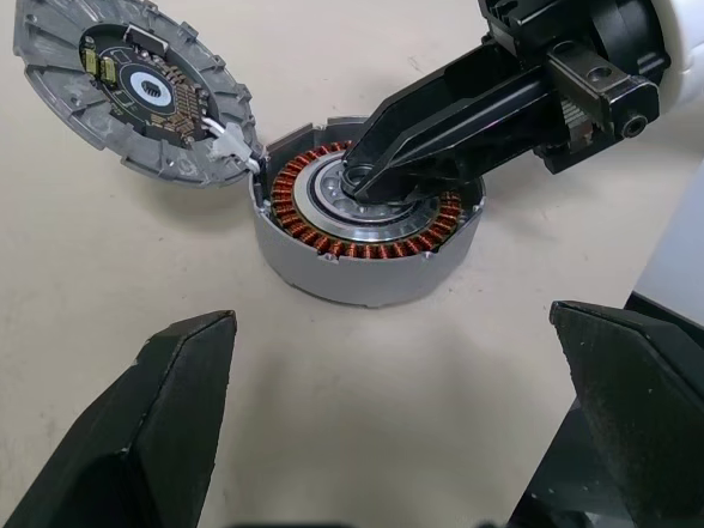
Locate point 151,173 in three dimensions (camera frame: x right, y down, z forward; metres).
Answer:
(-0.062, -0.028, 0.145)

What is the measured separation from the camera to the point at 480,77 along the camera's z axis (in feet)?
0.58

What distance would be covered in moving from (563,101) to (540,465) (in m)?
0.11

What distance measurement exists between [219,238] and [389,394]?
3.56 inches

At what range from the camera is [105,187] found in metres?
0.20

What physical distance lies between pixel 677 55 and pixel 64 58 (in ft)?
0.59

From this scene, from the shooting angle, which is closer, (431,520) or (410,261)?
(431,520)

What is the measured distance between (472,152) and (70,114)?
0.12 m

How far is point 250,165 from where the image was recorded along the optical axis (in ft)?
0.60

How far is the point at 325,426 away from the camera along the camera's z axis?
14.4 centimetres

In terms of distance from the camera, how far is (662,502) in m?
0.07

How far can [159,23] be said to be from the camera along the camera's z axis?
18.7 centimetres

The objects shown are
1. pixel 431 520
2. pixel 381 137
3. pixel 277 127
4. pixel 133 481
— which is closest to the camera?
pixel 133 481

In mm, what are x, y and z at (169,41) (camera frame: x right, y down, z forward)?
(-73, -89, 186)

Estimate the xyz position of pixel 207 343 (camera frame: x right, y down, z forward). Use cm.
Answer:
(-2.7, 1.5, 8.7)

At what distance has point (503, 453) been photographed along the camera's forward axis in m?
0.14

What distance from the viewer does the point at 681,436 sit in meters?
0.07

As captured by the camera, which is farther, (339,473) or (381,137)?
(381,137)

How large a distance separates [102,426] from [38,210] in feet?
0.53

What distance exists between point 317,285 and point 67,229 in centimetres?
10.3

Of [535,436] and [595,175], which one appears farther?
[595,175]

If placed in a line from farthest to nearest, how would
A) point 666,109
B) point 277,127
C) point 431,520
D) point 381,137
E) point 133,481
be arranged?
point 277,127 > point 381,137 > point 666,109 > point 431,520 > point 133,481

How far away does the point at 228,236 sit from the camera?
19.0cm
